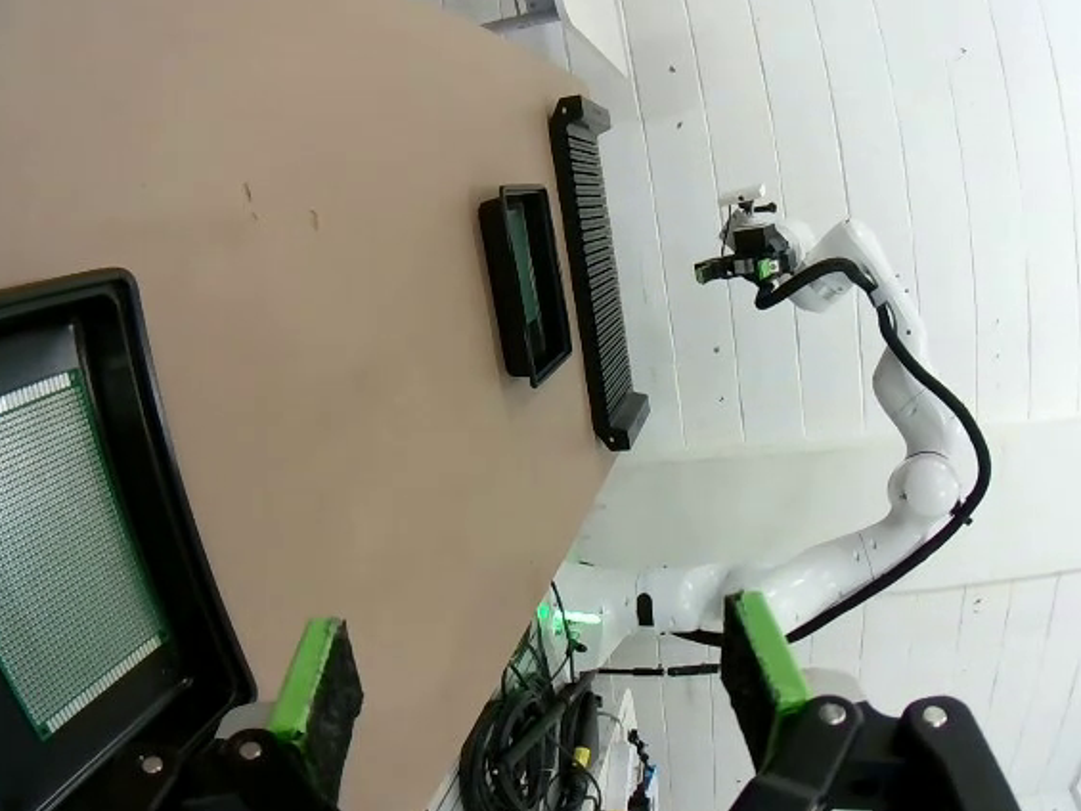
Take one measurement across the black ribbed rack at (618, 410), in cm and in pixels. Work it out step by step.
True size ≈ 47.5 cm
Edge pixels: (575, 95), (624, 450)
Apparent size = sqrt((624 - 575)^2 + (450 - 95)^2) = 358 px
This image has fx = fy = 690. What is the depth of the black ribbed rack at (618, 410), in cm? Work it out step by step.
Distance = focal length * true size / apparent size = 690 * 47.5 / 358 = 91.6 cm
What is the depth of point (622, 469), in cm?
219.8
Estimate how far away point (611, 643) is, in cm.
111.7
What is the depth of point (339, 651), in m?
0.126
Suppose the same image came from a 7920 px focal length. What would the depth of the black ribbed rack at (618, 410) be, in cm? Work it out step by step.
Distance = focal length * true size / apparent size = 7920 * 47.5 / 358 = 1050.8 cm
